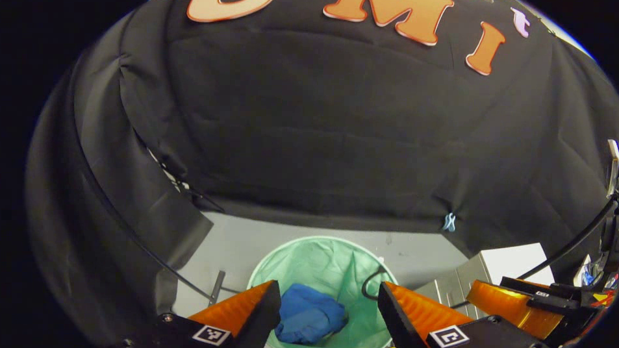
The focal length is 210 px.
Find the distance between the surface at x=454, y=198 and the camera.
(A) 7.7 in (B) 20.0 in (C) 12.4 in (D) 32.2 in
(D) 32.2 in
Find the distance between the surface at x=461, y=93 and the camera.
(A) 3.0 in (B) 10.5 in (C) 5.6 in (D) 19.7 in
(D) 19.7 in
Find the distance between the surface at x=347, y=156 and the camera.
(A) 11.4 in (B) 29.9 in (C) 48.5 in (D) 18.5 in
(B) 29.9 in
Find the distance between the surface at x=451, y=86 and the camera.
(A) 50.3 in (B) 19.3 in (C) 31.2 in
(B) 19.3 in
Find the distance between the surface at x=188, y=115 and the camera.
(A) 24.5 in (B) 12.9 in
(A) 24.5 in
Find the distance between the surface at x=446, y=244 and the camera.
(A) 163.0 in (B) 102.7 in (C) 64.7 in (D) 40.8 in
(D) 40.8 in
